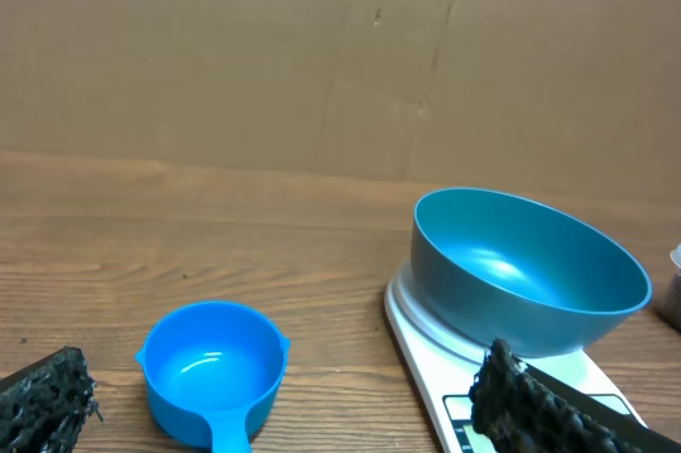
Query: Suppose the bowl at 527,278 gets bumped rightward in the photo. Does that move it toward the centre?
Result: no
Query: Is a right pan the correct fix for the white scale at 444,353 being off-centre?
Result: yes
